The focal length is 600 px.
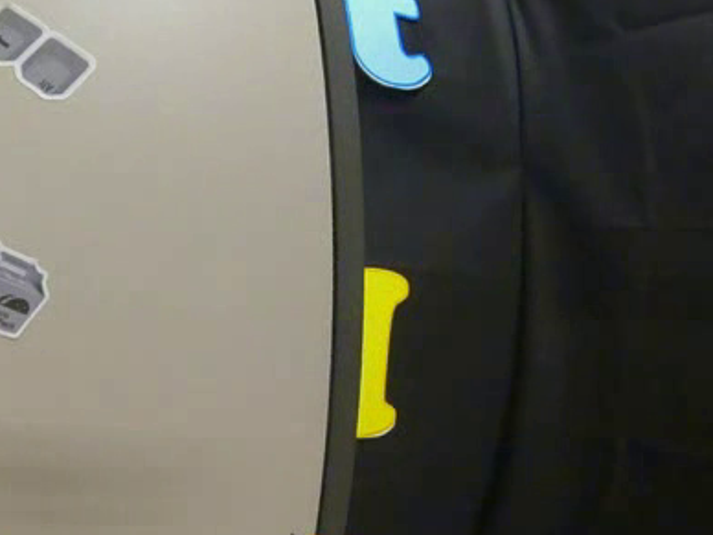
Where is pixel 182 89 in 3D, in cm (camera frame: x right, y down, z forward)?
(-8.1, -10.2, 27.5)

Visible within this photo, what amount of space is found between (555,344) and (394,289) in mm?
351

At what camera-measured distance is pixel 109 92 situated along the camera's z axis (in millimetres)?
260

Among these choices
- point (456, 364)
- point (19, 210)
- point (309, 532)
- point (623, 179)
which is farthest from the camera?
point (456, 364)

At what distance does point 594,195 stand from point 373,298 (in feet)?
1.564

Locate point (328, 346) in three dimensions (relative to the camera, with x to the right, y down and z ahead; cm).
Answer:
(-1.4, 4.6, 30.8)

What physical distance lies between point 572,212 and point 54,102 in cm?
101.9

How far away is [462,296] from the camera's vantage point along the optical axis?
1.132 metres

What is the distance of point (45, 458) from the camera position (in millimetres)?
248

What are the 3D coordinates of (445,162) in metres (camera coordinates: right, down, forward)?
(0.181, -0.223, 1.125)

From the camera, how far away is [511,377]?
1184 mm

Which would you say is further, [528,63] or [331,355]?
[528,63]

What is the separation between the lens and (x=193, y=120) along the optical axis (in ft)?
0.910

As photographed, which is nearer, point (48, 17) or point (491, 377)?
point (48, 17)

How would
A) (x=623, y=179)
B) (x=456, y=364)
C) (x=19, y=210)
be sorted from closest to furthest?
(x=19, y=210), (x=623, y=179), (x=456, y=364)

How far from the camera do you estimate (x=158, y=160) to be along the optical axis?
270 mm

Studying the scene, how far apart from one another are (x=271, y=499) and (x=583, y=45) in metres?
1.123

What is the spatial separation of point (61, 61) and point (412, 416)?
97.4 cm

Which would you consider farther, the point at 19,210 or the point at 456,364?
the point at 456,364

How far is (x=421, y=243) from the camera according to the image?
109.5 cm

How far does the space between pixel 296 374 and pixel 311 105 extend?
0.158 meters

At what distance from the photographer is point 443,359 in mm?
1114

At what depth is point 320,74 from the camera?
306 millimetres
